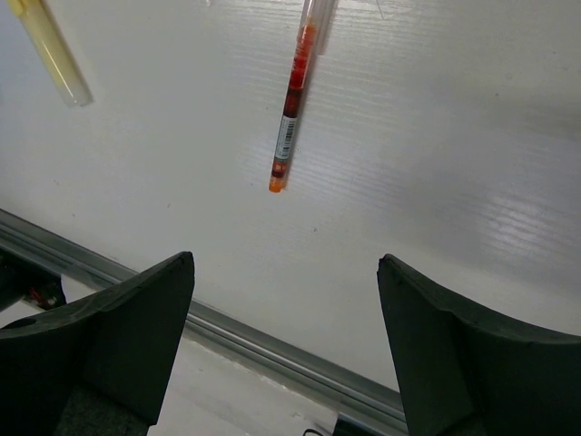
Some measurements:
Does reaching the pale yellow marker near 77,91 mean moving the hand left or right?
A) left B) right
A) left

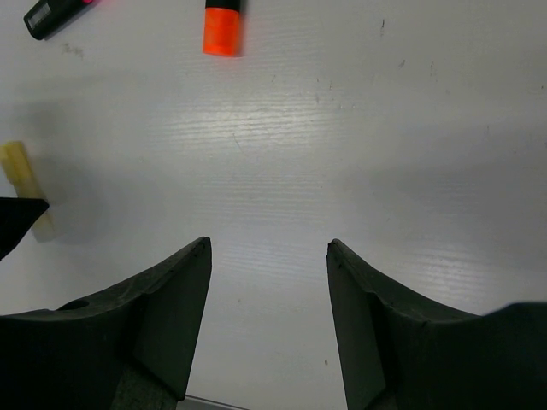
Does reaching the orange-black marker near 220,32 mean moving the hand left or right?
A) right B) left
B) left

